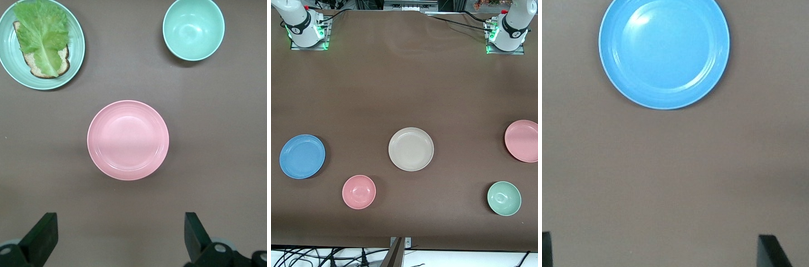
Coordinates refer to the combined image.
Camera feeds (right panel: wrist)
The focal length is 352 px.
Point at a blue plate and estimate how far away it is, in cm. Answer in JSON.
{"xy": [663, 43], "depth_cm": 54.8}
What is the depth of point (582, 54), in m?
0.562
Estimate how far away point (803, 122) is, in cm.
56.7
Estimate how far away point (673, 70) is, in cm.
55.5
